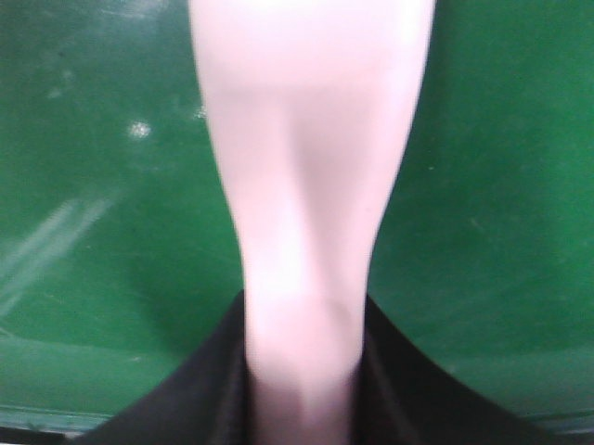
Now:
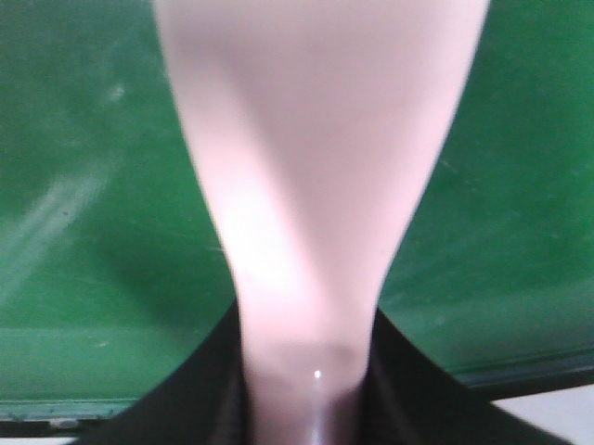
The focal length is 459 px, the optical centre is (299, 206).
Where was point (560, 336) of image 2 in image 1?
[560, 395]
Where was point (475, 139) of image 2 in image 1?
[502, 203]
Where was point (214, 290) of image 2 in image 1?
hidden
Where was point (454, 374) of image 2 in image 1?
hidden
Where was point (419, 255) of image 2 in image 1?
[441, 302]
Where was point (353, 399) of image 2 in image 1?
on the gripper
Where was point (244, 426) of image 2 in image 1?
on the gripper
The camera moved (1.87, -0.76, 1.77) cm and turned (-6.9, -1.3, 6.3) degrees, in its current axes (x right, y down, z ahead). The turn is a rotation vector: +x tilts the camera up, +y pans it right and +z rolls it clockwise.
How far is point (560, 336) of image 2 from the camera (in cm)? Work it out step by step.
In image 1: (560, 395)
Lens distortion: small
Without the rotation = (560, 395) rotated by (6.9, 1.3, -6.3) degrees = (580, 306)
Disparity in y = 306 - 336 = -30 px
Pixels from centre = 306 - 206 = 100 px
Depth = (focal length * move down - pixels from centre * move ahead) / disparity = (459 * (-0.76) - 100 * 1.77) / (-30) = (-348.84 - 177) / (-30) = -525.84 / (-30) = 17.5 cm
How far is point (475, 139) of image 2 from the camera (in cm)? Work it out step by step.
In image 1: (502, 203)
Lens distortion: small
Without the rotation = (502, 203) rotated by (6.9, 1.3, -6.3) degrees = (512, 124)
Disparity in x = 512 - 475 = 37 px
Pixels from centre = 512 - 299 = 213 px
Depth = (focal length * move right - pixels from centre * move ahead) / disparity = (459 * 1.87 - 213 * 1.77) / 37 = (858.33 - 377.01) / 37 = 481.32 / 37 = 13.0 cm
